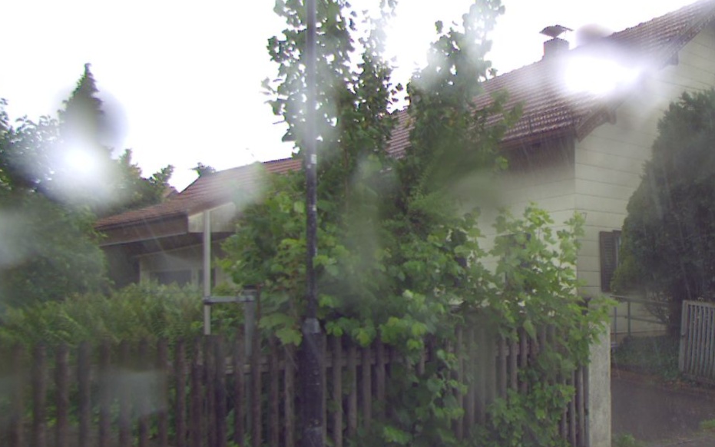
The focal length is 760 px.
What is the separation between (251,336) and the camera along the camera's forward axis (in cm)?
518

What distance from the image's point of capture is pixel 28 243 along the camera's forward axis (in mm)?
9960

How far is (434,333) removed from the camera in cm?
516

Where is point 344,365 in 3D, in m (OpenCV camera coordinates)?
(-0.08, 0.89, 4.96)

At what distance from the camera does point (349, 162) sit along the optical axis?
5671 mm

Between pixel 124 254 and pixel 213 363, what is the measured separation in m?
25.9

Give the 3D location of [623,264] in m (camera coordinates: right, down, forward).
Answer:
(4.18, 0.61, 11.57)

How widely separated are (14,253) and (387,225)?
5993 mm

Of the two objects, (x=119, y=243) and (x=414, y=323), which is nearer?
(x=414, y=323)

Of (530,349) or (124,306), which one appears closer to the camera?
(530,349)

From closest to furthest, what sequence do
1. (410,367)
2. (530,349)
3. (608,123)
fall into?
(410,367), (530,349), (608,123)

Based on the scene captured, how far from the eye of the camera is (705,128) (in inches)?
365

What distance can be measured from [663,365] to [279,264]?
7340 mm

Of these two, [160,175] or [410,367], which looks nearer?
[410,367]

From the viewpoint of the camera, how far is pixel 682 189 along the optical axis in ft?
32.3

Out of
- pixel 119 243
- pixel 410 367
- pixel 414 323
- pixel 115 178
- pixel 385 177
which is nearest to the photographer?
pixel 414 323

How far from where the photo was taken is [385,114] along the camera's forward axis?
22.4 ft

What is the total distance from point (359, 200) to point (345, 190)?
469 millimetres

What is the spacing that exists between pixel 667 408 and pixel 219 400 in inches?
202

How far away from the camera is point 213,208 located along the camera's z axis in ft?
15.2

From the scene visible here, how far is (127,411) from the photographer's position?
22.1 ft

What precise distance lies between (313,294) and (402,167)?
1413 millimetres

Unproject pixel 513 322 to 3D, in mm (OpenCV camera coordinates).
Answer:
(1252, 767, 6001)
